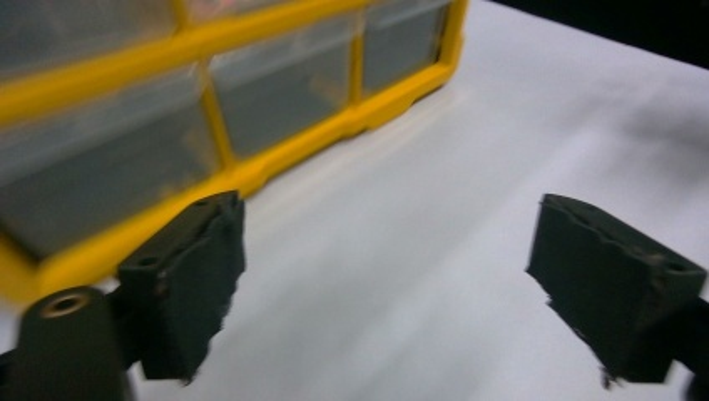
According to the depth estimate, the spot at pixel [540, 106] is 14.5 in from the camera.
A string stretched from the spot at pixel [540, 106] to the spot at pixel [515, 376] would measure 11.0 in.
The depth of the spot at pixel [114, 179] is 8.0 in.
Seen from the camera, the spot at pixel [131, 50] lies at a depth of 6.7 in.
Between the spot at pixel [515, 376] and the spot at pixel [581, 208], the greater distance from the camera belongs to the spot at pixel [515, 376].
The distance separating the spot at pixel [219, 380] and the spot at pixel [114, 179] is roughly 4.9 in.
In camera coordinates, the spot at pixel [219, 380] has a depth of 7.3 in.
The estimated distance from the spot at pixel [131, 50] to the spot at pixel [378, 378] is 7.9 in.
